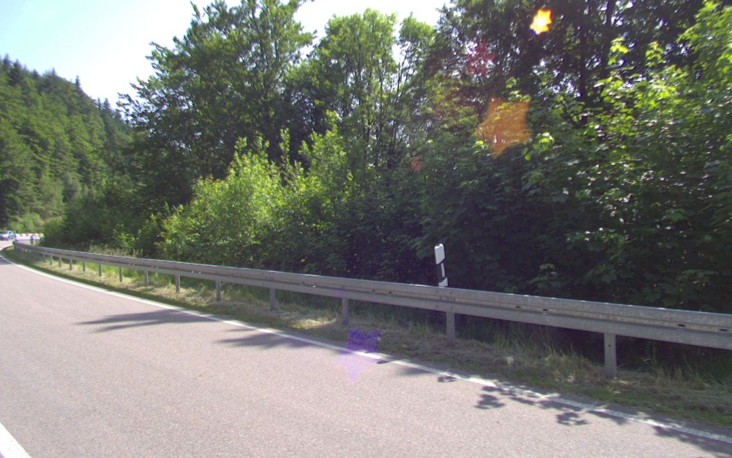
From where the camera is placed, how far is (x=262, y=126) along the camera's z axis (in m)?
34.1

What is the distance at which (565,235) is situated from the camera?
7829 millimetres

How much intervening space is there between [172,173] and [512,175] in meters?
35.1

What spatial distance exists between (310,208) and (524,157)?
21.3ft

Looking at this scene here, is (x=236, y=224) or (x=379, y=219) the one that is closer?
(x=379, y=219)

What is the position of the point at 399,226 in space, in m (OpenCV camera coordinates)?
(0.79, -0.06, 11.49)

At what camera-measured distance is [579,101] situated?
24.8 feet

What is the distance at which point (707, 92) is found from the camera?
719 centimetres

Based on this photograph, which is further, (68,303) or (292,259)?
(292,259)

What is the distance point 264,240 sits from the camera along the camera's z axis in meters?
16.1

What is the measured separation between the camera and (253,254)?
1653 cm

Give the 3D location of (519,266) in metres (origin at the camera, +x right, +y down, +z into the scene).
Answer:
(2.57, 0.59, 8.18)

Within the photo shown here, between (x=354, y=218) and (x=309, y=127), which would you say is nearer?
(x=354, y=218)

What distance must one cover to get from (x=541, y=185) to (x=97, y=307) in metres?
9.10

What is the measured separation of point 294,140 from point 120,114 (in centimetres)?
1773

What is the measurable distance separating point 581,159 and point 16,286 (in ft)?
50.8

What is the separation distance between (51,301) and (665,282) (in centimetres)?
1212

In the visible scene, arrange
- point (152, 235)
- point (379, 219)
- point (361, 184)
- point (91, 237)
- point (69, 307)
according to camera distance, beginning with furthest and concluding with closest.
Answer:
point (91, 237) → point (152, 235) → point (361, 184) → point (379, 219) → point (69, 307)

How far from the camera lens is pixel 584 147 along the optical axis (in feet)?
26.4

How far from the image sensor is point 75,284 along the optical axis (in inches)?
589

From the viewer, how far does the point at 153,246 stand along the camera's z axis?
2405 centimetres

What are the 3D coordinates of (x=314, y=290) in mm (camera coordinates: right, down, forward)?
(-836, 986, 8133)

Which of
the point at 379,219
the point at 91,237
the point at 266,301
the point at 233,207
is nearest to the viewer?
the point at 266,301
